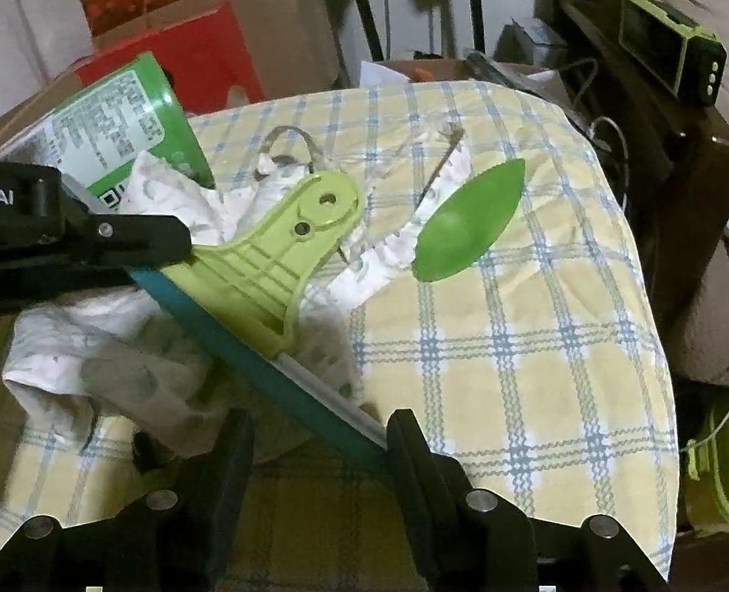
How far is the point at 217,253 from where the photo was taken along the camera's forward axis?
0.178 m

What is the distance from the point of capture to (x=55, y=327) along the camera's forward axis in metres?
0.127

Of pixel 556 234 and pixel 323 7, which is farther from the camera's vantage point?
pixel 323 7

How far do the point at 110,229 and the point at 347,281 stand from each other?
94 millimetres

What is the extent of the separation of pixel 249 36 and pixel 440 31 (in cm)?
54.7

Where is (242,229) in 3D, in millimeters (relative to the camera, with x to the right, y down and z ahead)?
(-62, -35, 210)

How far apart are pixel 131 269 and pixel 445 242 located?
137 millimetres

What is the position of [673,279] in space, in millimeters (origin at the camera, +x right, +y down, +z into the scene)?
(343, -22, 374)

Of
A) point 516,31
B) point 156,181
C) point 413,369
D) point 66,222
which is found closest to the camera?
point 66,222

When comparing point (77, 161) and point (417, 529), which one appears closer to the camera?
point (417, 529)

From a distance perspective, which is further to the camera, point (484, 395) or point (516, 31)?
point (516, 31)

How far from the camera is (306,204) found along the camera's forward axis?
19.2 cm

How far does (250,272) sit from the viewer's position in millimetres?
176

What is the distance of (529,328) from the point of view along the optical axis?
0.163 meters

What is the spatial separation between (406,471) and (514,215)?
0.508ft

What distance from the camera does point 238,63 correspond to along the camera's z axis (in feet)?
1.794

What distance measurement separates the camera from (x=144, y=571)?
2.00 inches

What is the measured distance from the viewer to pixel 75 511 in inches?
5.11

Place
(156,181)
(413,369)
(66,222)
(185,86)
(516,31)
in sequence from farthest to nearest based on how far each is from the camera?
(516,31)
(185,86)
(156,181)
(413,369)
(66,222)

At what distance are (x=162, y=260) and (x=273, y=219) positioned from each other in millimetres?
58

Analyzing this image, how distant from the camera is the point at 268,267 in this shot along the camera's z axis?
0.179 metres

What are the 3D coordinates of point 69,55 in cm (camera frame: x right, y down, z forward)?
(-50.7, -43.9, 52.2)

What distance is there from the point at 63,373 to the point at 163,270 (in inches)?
2.24
